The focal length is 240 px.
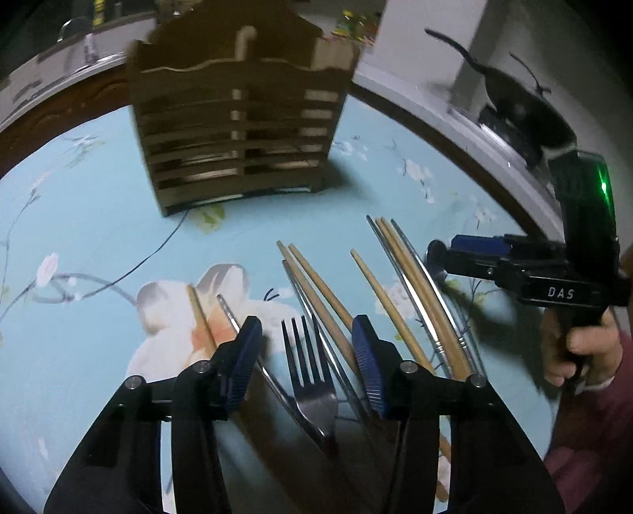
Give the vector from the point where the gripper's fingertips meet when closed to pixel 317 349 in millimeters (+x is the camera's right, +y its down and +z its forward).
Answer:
(8, 19, 7)

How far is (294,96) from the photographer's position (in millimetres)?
135

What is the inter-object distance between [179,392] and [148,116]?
145mm

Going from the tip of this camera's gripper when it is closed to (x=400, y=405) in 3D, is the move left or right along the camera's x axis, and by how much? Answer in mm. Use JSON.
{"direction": "right", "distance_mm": 31}

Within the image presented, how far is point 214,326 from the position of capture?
13.3 cm

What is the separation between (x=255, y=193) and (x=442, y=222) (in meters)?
0.20

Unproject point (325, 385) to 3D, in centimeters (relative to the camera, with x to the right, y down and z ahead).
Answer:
(1.2, 7.2, 12.6)

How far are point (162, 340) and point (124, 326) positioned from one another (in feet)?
0.10

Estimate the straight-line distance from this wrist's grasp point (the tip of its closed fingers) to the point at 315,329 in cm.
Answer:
1.7

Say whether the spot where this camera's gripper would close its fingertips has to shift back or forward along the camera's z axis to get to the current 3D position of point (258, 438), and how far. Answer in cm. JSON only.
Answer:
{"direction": "back", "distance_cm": 2.8}

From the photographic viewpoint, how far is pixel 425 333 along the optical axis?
15.7 centimetres

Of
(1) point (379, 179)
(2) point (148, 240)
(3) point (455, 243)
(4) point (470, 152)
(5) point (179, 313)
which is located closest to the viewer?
(5) point (179, 313)

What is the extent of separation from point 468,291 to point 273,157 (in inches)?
8.07

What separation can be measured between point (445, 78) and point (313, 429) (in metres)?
0.87

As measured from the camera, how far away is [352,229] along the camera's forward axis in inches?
7.86

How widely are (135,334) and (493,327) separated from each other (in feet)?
0.93

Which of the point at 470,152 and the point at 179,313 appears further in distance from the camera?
the point at 470,152

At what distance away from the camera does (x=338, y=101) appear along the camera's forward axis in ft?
0.48

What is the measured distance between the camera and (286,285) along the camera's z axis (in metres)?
0.16

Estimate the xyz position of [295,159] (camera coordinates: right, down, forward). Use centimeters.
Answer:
(-0.7, -7.9, 18.3)

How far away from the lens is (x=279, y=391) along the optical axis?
12.0cm

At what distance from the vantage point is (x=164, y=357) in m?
0.12

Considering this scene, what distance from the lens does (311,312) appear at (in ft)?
0.49

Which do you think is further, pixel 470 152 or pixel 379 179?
pixel 470 152

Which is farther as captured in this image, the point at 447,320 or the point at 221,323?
the point at 447,320

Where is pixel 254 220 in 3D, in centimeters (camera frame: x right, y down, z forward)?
(-3.9, -3.0, 18.5)

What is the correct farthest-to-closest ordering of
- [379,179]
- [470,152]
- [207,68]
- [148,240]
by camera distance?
1. [470,152]
2. [379,179]
3. [148,240]
4. [207,68]
